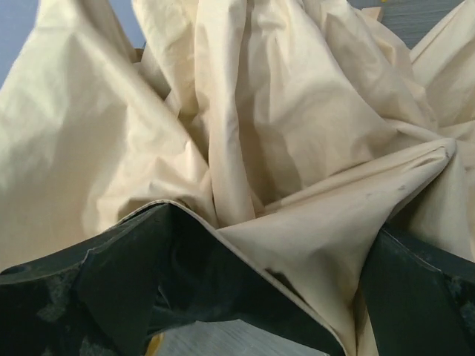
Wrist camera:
depth from camera for the cloth @ (314,133)
I need it in inches.
4.8 inches

State the lateral offset of the cloth @ (314,133) with respect to the gripper tips. I need it in inches.
right 0.8 inches

